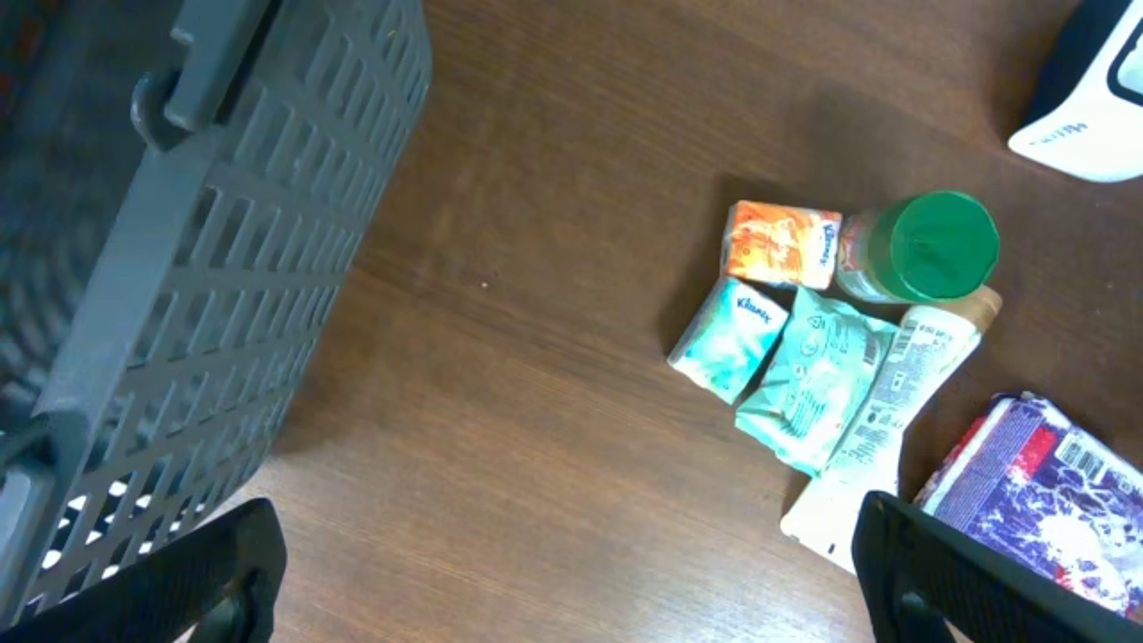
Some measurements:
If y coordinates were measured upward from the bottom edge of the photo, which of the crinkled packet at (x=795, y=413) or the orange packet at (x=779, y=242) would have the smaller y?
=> the crinkled packet
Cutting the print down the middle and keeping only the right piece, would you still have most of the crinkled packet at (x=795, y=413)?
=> yes
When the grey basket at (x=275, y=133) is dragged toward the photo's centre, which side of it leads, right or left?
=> right
